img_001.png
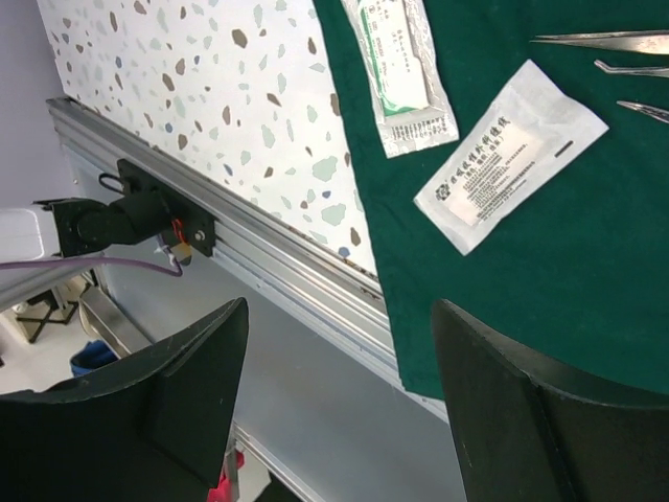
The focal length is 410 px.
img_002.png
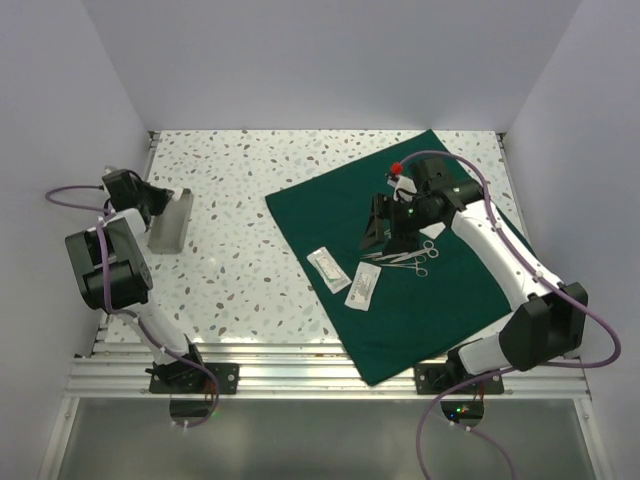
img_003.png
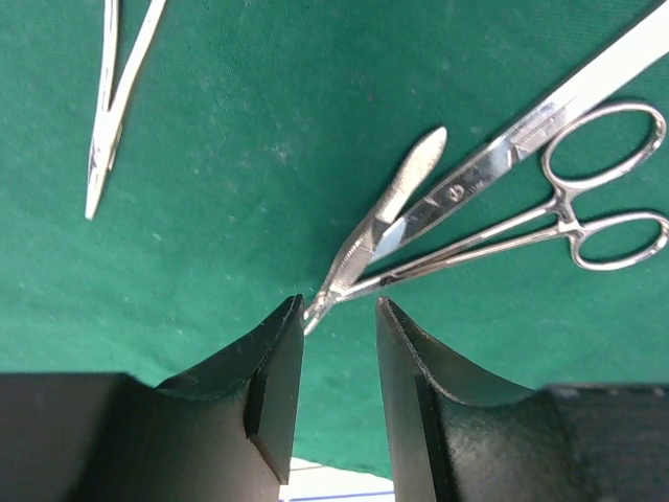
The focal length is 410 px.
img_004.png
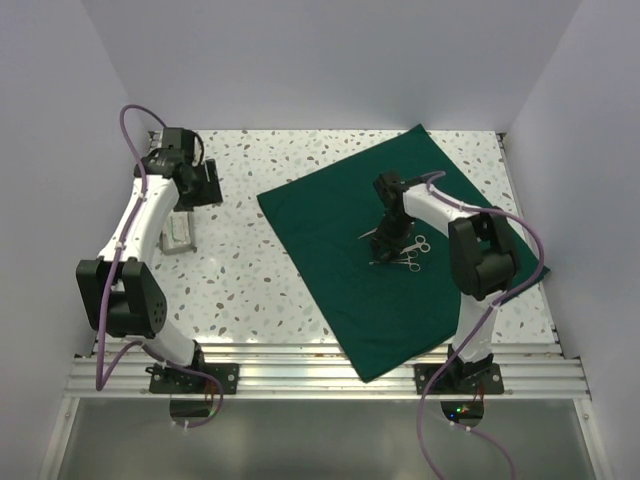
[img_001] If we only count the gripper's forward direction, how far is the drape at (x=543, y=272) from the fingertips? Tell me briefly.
About 9.5 cm, forward only.
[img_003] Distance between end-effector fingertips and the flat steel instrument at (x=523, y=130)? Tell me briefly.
Close to 8.3 cm.
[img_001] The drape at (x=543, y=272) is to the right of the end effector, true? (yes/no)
Yes.
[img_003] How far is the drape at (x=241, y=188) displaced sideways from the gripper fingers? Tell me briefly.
Best guess: 2.9 cm to the left.
